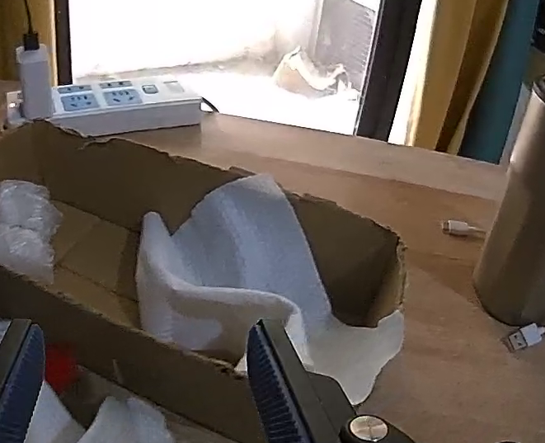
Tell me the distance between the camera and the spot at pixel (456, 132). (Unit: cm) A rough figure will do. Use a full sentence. The camera is separated from the spot at pixel (456, 132) by 104cm.
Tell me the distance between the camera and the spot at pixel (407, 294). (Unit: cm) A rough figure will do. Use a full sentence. The camera is separated from the spot at pixel (407, 294) by 35cm.
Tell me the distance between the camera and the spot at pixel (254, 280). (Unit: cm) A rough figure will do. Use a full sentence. The camera is separated from the spot at pixel (254, 280) by 29cm.
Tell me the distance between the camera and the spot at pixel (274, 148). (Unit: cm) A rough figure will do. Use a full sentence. The camera is separated from the spot at pixel (274, 148) by 49cm.
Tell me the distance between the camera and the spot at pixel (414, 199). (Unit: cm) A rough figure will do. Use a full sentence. The camera is separated from the spot at pixel (414, 199) by 45cm.
